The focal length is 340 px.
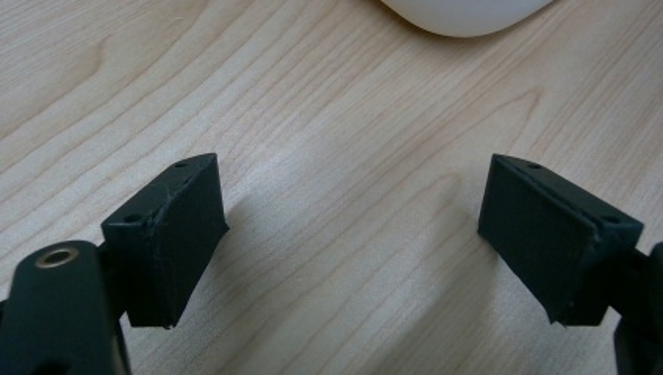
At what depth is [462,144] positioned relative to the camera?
0.392ft

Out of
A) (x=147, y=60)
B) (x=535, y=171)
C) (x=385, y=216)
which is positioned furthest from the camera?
(x=147, y=60)

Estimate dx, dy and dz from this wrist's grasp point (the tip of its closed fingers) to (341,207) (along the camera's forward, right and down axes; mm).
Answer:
(2, -1, 11)

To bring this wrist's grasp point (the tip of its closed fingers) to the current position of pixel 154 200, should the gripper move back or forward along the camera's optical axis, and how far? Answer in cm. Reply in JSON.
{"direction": "back", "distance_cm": 3.6}

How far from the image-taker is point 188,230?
3.07 inches

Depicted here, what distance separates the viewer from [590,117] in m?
0.125

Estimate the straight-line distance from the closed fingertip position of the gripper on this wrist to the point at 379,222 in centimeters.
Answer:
1.9

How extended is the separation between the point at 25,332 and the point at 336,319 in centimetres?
6.8

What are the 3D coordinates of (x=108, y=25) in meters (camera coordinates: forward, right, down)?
(0.138, -0.092, -0.067)

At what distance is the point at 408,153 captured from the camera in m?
0.118

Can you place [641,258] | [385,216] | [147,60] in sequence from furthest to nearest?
[147,60] → [385,216] → [641,258]

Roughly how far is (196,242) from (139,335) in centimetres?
3.8

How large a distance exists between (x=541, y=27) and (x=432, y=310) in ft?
0.419

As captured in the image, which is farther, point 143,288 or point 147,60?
point 147,60

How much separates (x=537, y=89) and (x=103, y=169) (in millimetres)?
160

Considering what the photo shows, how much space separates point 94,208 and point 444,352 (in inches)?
4.56

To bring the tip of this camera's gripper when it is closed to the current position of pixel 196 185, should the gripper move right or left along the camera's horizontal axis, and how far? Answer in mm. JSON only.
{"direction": "left", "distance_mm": 37}

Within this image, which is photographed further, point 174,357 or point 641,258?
point 174,357

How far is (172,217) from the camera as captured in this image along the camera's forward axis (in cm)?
7.1

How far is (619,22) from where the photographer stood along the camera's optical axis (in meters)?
0.144

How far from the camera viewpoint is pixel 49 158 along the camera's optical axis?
0.115 m

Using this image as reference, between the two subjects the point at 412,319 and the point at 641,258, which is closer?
the point at 641,258

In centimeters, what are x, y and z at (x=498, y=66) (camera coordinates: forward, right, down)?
(13.4, 6.6, -4.8)

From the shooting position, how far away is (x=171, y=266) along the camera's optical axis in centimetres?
7.1

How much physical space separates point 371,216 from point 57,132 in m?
0.114

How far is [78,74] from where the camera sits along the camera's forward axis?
12.9 cm

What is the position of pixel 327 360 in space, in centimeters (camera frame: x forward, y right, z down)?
(9.3, -0.1, 4.7)
